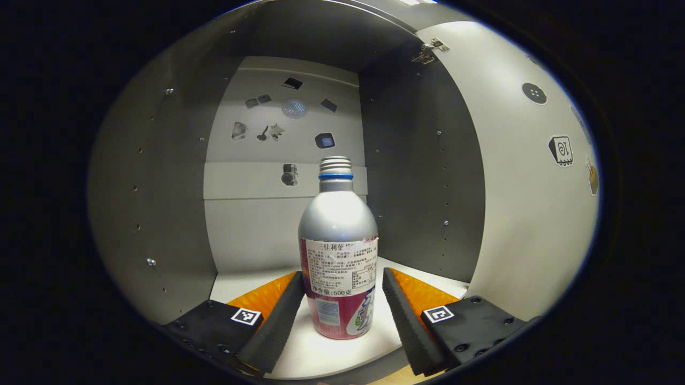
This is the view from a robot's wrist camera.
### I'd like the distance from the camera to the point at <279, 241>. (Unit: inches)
roughly 12.0 inches

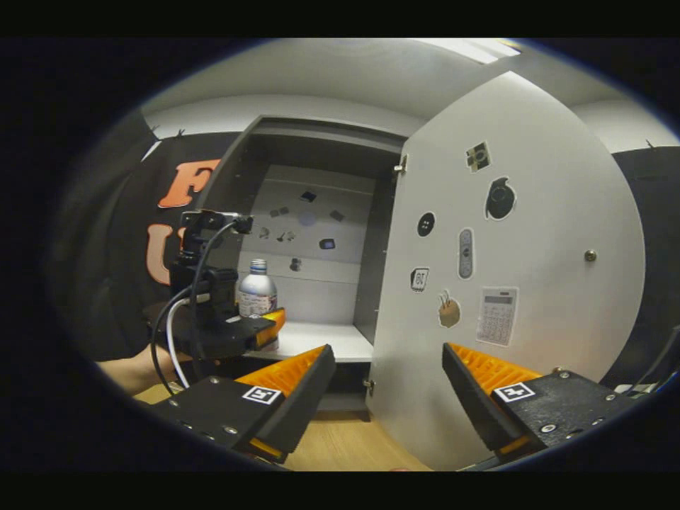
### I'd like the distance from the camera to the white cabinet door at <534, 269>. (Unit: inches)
roughly 4.6 inches

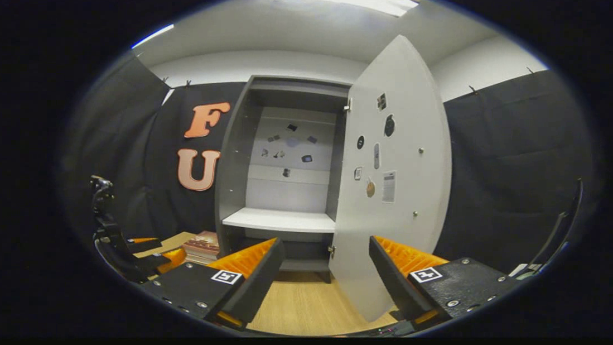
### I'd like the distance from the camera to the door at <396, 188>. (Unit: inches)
roughly 9.3 inches

